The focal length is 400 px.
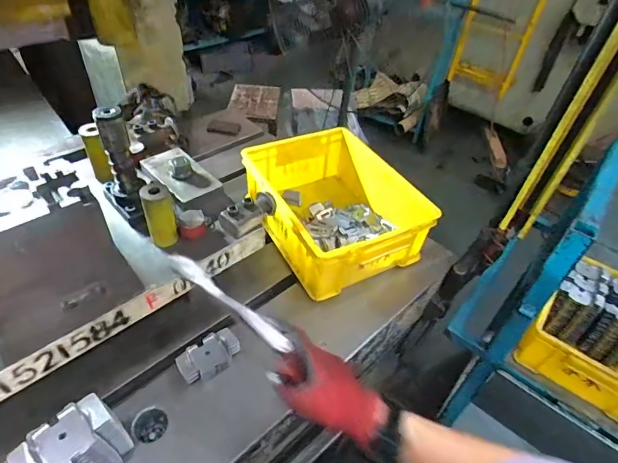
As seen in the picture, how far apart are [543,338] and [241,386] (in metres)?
0.680

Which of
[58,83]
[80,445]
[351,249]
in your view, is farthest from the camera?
[58,83]

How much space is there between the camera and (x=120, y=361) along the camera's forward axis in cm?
59.5

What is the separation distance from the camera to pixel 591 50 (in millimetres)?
624

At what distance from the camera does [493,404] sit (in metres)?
1.050

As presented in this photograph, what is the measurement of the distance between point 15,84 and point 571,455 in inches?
69.00

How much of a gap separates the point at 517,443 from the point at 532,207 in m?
0.682

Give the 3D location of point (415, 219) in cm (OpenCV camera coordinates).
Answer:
(21.1, -2.3, 80.0)

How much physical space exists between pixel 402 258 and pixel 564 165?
0.316 meters

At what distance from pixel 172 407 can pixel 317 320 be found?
33.2cm

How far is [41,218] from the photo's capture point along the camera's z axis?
20.24 inches

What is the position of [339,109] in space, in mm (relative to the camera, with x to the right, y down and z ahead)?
(145, -584, 1921)

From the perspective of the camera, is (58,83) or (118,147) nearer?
(118,147)

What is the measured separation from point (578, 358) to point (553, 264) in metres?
0.236

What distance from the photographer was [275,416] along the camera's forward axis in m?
0.583

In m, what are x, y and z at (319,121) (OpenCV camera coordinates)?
(0.062, -0.655, 2.376)

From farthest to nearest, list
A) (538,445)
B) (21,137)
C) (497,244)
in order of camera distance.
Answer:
(21,137) > (538,445) > (497,244)

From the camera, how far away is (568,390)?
927 mm

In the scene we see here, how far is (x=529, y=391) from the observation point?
922 millimetres

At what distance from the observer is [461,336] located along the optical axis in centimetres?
99.7

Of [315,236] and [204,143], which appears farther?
[204,143]

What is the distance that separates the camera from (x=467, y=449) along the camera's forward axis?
0.418m

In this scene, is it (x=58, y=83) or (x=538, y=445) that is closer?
(x=538, y=445)
